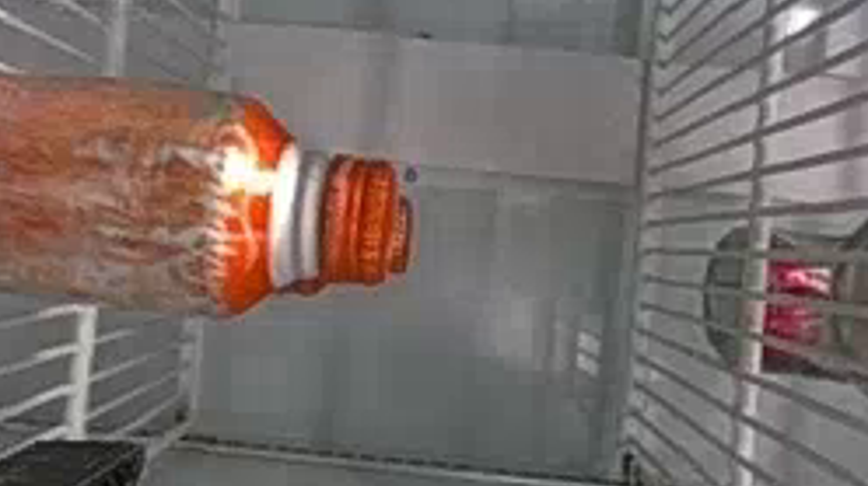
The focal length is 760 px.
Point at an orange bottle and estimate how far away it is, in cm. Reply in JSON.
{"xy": [117, 190], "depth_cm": 19.9}
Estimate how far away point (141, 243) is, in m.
0.201
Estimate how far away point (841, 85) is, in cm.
49.3
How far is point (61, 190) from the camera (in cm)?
19.9
